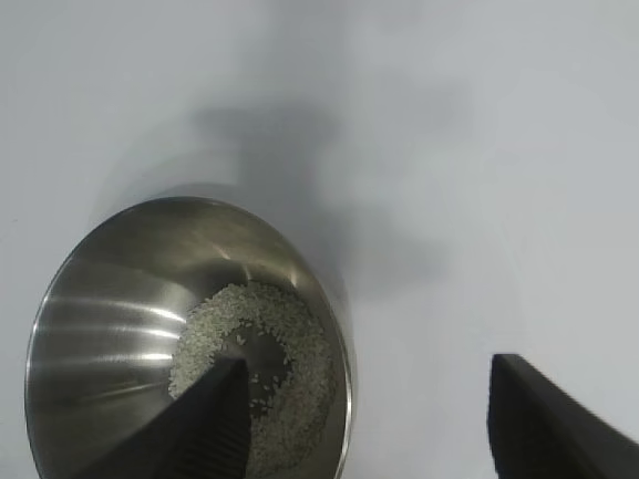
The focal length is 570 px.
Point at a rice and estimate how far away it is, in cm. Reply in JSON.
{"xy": [277, 388], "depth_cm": 25.8}
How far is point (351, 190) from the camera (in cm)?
26.4
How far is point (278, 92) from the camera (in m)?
0.28
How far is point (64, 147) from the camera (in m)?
0.31
